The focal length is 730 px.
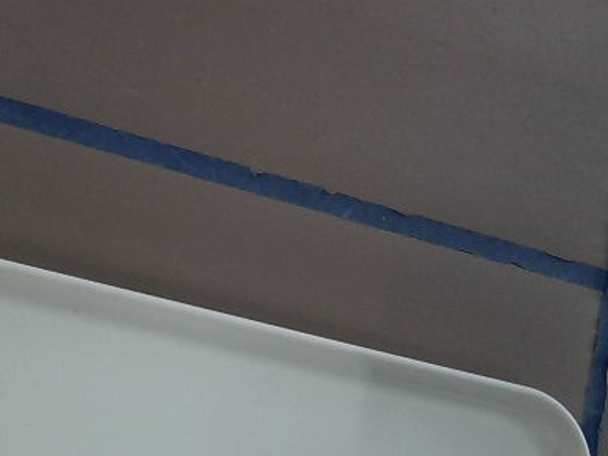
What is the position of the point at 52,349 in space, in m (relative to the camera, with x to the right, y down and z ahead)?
(-0.092, 0.044, 0.258)

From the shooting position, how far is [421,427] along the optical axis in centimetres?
29.3

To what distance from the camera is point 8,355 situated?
0.830 ft

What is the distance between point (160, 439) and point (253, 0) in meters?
0.179

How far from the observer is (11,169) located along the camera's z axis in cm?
26.6

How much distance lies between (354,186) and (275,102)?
4.7cm

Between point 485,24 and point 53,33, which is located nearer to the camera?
point 53,33

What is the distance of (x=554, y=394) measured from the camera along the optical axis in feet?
1.028

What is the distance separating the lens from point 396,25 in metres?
0.319

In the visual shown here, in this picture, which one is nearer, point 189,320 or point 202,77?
point 189,320

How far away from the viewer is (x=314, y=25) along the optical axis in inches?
12.16

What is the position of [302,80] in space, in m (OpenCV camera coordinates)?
(-0.001, -0.061, 0.304)

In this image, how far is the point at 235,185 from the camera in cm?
28.9

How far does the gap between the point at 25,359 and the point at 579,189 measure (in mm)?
243

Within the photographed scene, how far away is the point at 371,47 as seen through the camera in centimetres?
31.4

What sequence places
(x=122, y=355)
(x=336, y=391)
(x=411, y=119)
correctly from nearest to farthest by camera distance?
(x=122, y=355)
(x=336, y=391)
(x=411, y=119)

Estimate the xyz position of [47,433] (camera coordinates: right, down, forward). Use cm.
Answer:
(-9.2, 7.4, 25.3)

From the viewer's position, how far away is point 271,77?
30.0cm

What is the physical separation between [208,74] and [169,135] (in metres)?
0.030

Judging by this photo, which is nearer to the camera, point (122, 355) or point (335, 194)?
point (122, 355)

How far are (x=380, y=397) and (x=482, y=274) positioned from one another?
69mm

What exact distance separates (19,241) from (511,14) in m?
0.232

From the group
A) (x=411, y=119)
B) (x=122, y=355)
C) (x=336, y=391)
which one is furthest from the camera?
(x=411, y=119)
